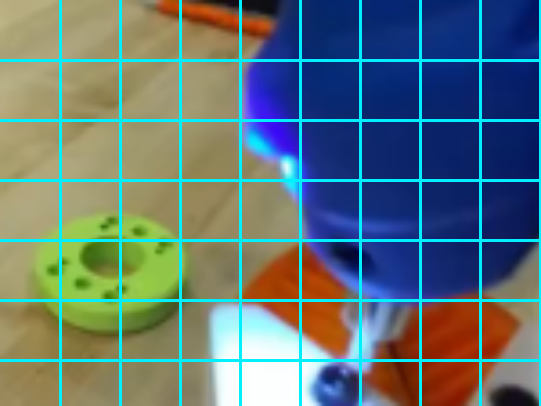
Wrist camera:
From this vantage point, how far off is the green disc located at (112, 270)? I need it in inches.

16.3 inches

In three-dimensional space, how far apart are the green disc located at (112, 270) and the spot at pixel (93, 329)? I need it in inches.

2.0 inches

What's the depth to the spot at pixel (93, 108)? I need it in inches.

22.8 inches

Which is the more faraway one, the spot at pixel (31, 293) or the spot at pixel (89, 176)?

the spot at pixel (89, 176)

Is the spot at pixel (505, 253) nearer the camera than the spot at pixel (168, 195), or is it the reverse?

the spot at pixel (505, 253)

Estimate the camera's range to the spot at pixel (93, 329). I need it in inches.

14.7 inches

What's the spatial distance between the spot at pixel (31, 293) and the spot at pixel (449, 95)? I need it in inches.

14.1 inches

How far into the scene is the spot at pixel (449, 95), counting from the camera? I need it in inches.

3.1 inches

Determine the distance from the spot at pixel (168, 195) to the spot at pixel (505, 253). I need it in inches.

16.1 inches

